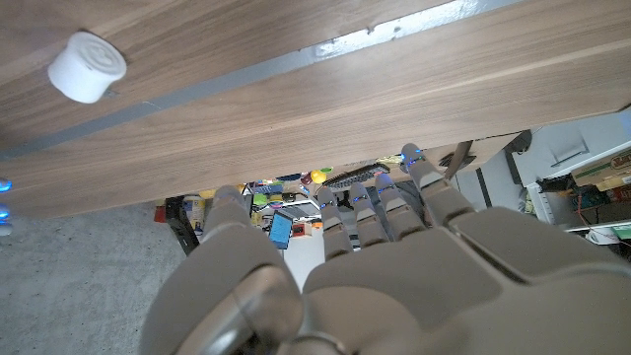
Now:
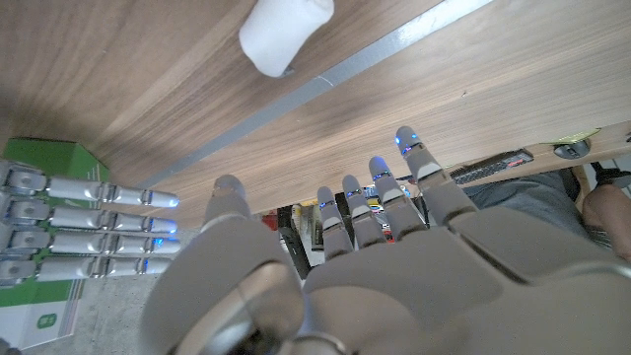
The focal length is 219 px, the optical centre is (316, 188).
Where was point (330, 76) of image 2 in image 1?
[157, 102]
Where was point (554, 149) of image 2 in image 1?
[399, 166]
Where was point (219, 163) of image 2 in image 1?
[68, 154]
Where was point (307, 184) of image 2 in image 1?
[180, 179]
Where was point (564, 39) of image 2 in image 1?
[311, 109]
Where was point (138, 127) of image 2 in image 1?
out of view
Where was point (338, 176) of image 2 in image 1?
[209, 173]
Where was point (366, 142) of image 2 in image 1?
[216, 151]
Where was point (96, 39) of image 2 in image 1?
out of view
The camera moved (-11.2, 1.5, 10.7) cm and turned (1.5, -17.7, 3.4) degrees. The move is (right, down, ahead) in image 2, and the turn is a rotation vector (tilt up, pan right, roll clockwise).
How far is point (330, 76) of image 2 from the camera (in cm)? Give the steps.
Same point in image 1: (157, 102)
Lens distortion: small, but non-square pixels can throw off triangulation
Estimated depth ≈ 18.5 cm
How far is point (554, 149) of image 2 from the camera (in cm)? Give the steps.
Same point in image 1: (399, 166)
Lens distortion: small
Without the rotation = (399, 166) rotated by (-1.5, 17.7, -3.4) degrees = (488, 160)
Parallax in x = 488 − 554 = -66 px
Pixels from centre = 488 − 316 = 172 px
Depth = (focal length × move right − pixels from centre × move ahead) / parallax = (219 × (-11.2) − 172 × 10.7) / (-66) = (-2452.8 − 1840.4) / (-66) = -4293.2 / (-66) = 65.0 cm
